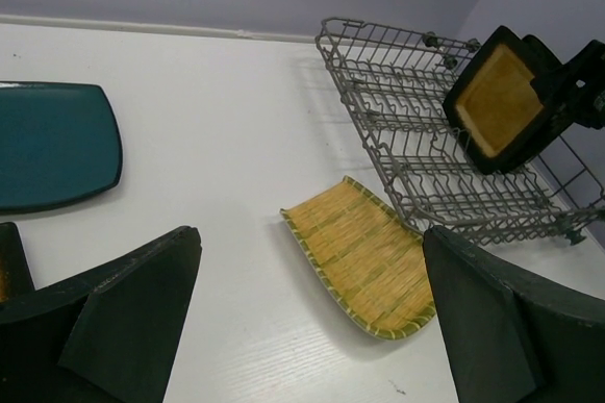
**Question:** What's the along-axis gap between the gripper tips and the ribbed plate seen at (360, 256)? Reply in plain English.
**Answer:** Roughly 18 cm ahead of the tips.

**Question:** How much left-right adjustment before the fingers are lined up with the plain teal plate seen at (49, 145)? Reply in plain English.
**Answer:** 30 cm to the left or so.

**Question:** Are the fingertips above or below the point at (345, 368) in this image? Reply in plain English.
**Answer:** In the image, the fingertips are above the point at (345, 368).

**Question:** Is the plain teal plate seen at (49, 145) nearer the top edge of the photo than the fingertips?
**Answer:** Yes.

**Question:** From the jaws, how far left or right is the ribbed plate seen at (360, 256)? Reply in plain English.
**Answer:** I'd say 5 cm to the right.

